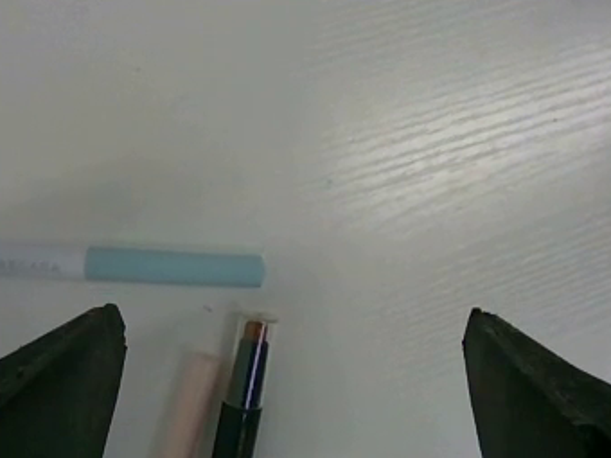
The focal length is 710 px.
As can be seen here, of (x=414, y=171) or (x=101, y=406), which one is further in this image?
(x=414, y=171)

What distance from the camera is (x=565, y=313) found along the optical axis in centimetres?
29.4

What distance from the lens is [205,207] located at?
0.942 ft

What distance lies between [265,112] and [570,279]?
14.6cm

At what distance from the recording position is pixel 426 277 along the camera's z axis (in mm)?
291

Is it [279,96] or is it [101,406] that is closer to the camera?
[101,406]

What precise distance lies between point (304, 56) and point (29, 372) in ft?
0.68

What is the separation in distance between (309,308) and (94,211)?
0.10m

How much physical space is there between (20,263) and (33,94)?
0.221 feet

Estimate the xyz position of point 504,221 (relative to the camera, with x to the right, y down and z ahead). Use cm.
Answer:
(8.3, -0.3, 29.2)

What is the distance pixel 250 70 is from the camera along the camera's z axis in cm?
28.5

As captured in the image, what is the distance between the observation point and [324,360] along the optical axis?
29.1cm

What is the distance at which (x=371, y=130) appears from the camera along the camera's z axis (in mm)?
288

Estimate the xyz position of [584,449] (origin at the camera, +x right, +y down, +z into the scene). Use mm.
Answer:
(33, 26, 80)

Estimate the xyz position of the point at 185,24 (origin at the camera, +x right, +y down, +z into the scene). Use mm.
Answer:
(-48, -82, 284)

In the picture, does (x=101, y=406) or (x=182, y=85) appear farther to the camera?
(x=182, y=85)

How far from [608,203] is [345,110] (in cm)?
11.7

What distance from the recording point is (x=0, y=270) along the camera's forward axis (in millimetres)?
283

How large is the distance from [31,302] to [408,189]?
160 millimetres

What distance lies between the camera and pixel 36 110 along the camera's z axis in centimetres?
28.3

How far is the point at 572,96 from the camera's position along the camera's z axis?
0.29 meters
